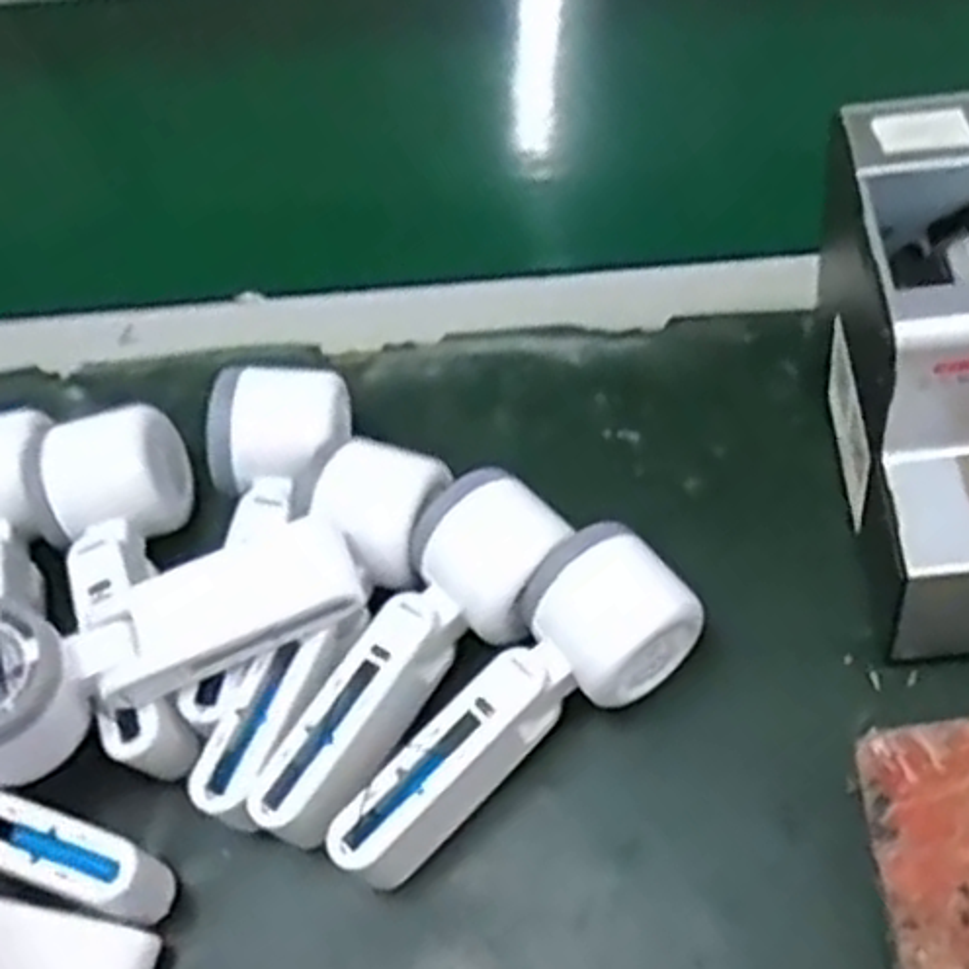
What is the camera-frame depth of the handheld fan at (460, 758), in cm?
48.2
